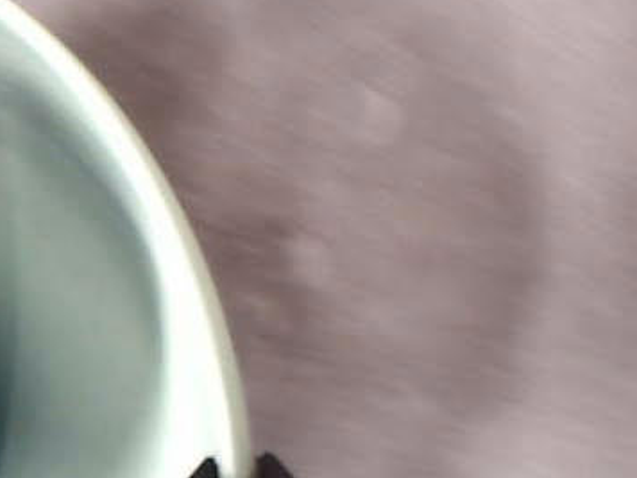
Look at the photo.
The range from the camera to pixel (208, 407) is 12 centimetres.
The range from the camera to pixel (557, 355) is 18 centimetres.
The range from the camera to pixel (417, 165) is 19 centimetres.
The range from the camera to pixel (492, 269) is 18 centimetres.
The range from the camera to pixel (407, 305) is 19 centimetres.
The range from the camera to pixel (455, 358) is 18 centimetres.
